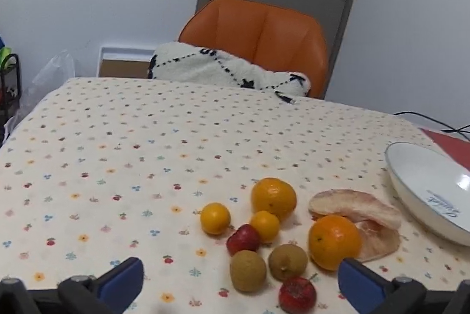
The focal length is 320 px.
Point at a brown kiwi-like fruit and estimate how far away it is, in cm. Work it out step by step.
Pixel: (289, 259)
Endpoints: (269, 267), (306, 254)
Size in pixels = sqrt((306 - 269)**2 + (267 - 254)**2) = 39 px
Real size ~ 2.8 cm
Depth = focal length * real size / size in pixels = 320 * 2.8 / 39 = 23.0 cm
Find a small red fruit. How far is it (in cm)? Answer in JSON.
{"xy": [296, 294], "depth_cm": 18.9}
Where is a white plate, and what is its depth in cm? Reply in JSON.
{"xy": [444, 196], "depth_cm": 36.8}
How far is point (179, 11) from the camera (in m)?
1.455
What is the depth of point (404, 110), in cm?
123.9
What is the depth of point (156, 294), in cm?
18.6
